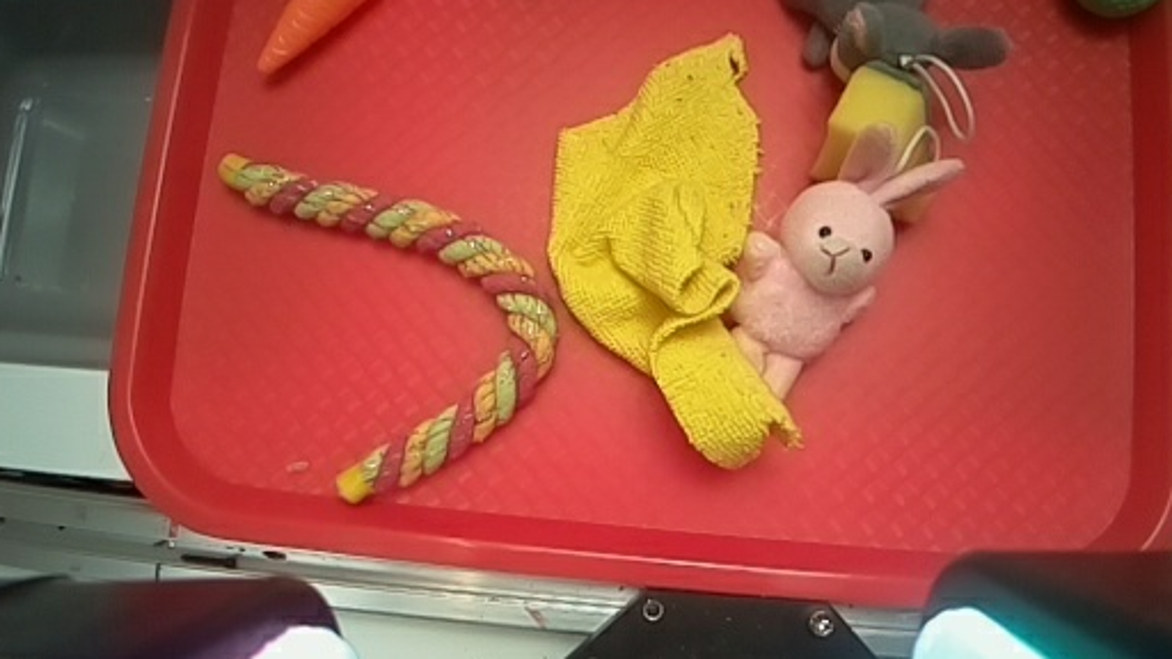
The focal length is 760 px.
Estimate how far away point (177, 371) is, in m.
0.297
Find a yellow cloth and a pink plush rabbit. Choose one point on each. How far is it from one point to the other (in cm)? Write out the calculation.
Yellow cloth: pixel (655, 179), depth ≈ 27.6 cm
Pink plush rabbit: pixel (802, 282), depth ≈ 26.3 cm
Difference across the image ≈ 6.4 cm
Depth difference = 27.6 − 26.3 = 1.3 cm
Total distance = √(difference across the image² + depth difference²) = √(6.4² + 1.3²) = 6.5 cm
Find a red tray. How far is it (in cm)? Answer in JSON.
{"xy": [1006, 403], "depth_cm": 28.2}
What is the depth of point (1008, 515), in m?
0.278
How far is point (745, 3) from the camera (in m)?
0.301
